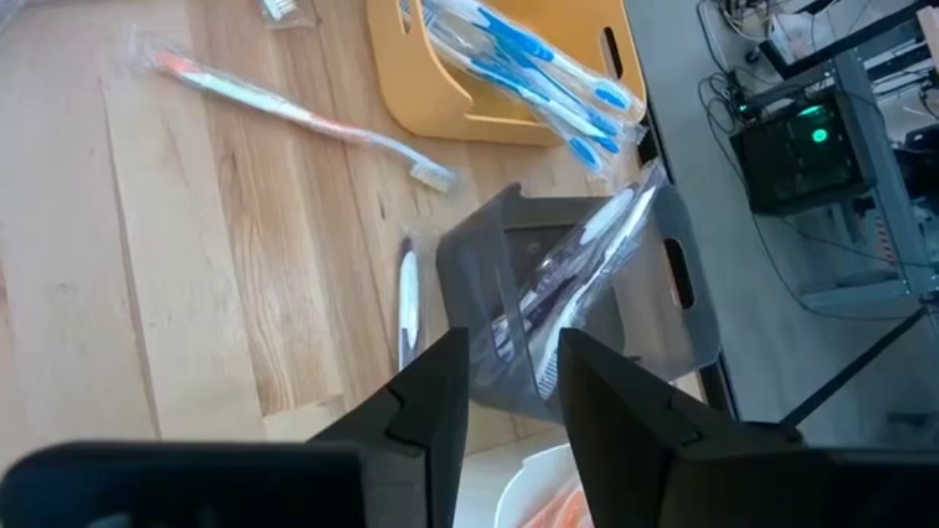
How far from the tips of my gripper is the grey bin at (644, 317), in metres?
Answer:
About 0.321 metres straight-line.
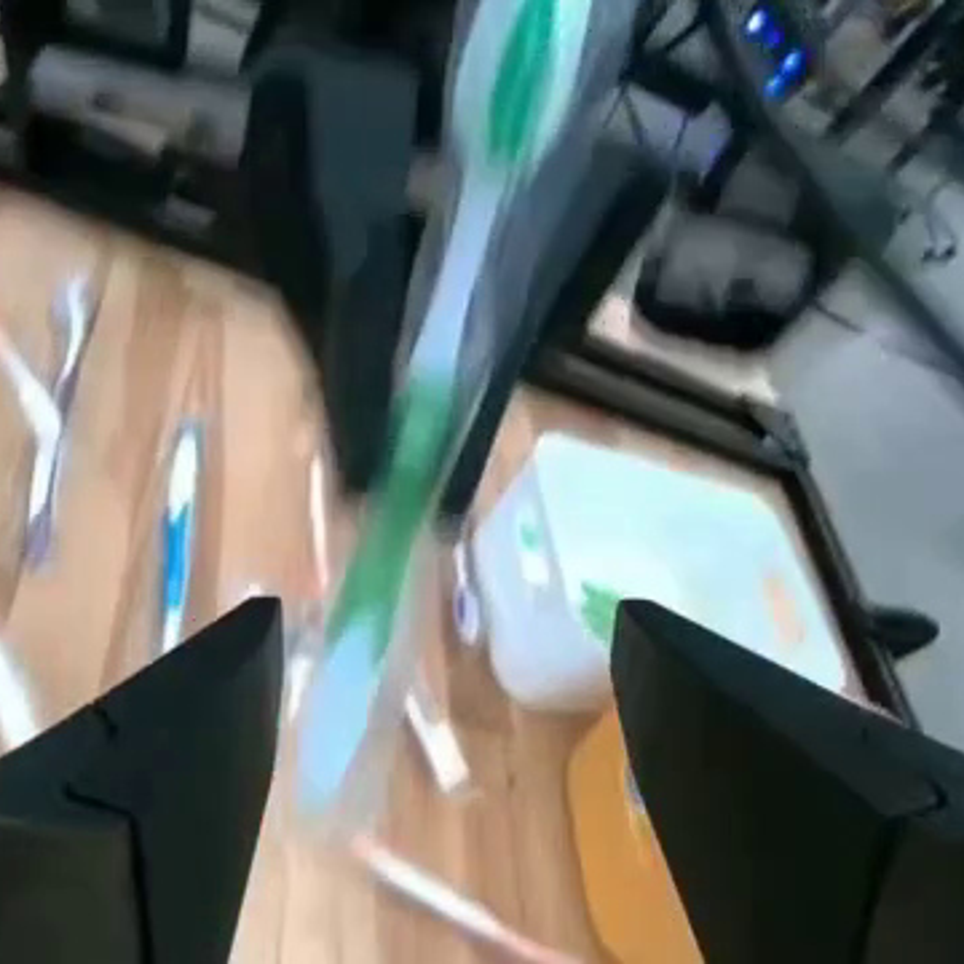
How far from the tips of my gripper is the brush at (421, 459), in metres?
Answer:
About 0.039 metres straight-line.
